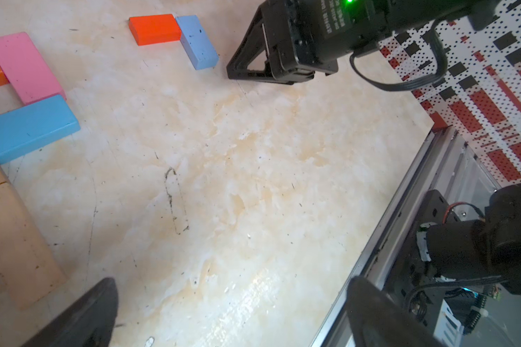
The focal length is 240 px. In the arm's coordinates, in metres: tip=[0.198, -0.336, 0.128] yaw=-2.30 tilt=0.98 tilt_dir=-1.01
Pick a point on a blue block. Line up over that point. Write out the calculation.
Blue block: pixel (21, 130)
Going straight down, the gripper lands at: (177, 286)
Offset right in the picture: about -0.129 m
Offset up in the picture: about 0.098 m
Picture right, in the arm's axes = (cos(yaw), sin(yaw)) = (cos(-2.30), sin(-2.30)) = (-0.666, -0.746)
Picture up, in the arm's axes = (-sin(yaw), cos(yaw)) = (0.746, -0.666)
Move = offset right * picture right + offset up * picture up = -0.129 * (-0.666, -0.746) + 0.098 * (0.746, -0.666) = (0.159, 0.031) m
Target = tip + move = (0.198, -0.336) + (0.159, 0.031) = (0.357, -0.305) m
Distance to move = sqrt(0.159^2 + 0.031^2) = 0.162 m
Lined up before moving (within 0.02 m)? 0.162 >= 0.02, so no
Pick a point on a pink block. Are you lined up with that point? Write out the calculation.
Pink block: pixel (26, 69)
Going straight down, the gripper lands at: (177, 286)
Offset right in the picture: about -0.140 m
Offset up in the picture: about 0.147 m
Picture right, in the arm's axes = (cos(yaw), sin(yaw)) = (cos(-2.30), sin(-2.30)) = (-0.666, -0.746)
Picture up, in the arm's axes = (-sin(yaw), cos(yaw)) = (0.746, -0.666)
Move = offset right * picture right + offset up * picture up = -0.140 * (-0.666, -0.746) + 0.147 * (0.746, -0.666) = (0.203, 0.007) m
Target = tip + move = (0.198, -0.336) + (0.203, 0.007) = (0.401, -0.329) m
Distance to move = sqrt(0.203^2 + 0.007^2) = 0.203 m
Lined up (within 0.02 m)? 0.203 >= 0.02, so no
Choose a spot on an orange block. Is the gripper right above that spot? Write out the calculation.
Orange block: pixel (156, 28)
Going straight down, the gripper lands at: (177, 286)
Offset right in the picture: about -0.050 m
Offset up in the picture: about 0.236 m
Picture right, in the arm's axes = (cos(yaw), sin(yaw)) = (cos(-2.30), sin(-2.30)) = (-0.666, -0.746)
Picture up, in the arm's axes = (-sin(yaw), cos(yaw)) = (0.746, -0.666)
Move = offset right * picture right + offset up * picture up = -0.050 * (-0.666, -0.746) + 0.236 * (0.746, -0.666) = (0.209, -0.120) m
Target = tip + move = (0.198, -0.336) + (0.209, -0.120) = (0.407, -0.456) m
Distance to move = sqrt(0.209^2 + (-0.120)^2) = 0.241 m
Lined up (within 0.02 m)? 0.241 >= 0.02, so no
